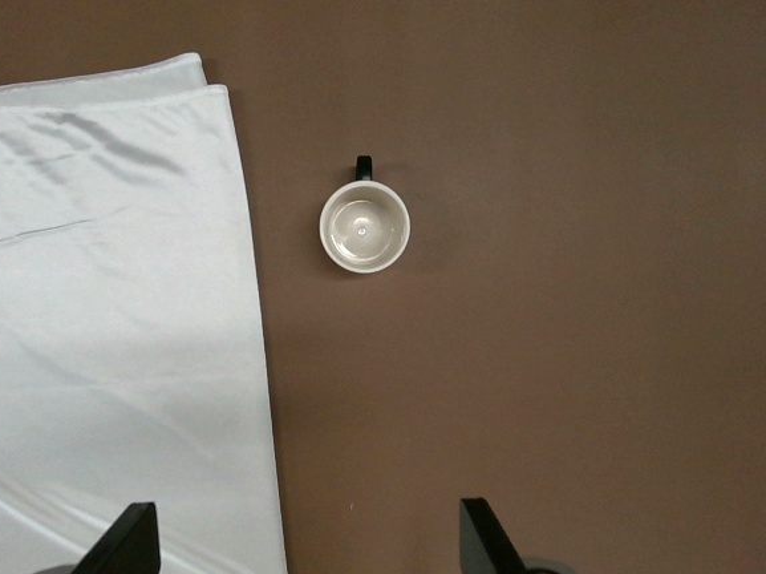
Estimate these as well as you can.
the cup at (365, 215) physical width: 0.10 meters.
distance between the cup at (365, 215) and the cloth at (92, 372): 0.39 meters.
